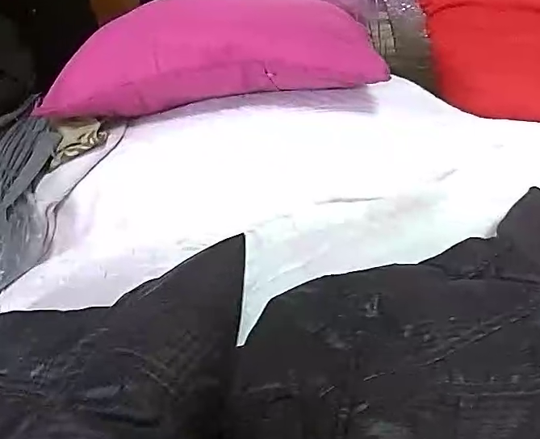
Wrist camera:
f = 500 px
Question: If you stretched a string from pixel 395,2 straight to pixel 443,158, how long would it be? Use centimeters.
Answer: 49.9 centimeters

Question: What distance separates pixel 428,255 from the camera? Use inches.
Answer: 14.3 inches

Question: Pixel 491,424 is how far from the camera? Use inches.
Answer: 7.8 inches

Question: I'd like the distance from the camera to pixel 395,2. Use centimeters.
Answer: 84.9 centimeters

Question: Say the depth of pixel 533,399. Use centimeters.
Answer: 20.3 centimeters

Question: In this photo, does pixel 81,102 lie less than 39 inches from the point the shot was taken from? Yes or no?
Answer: yes

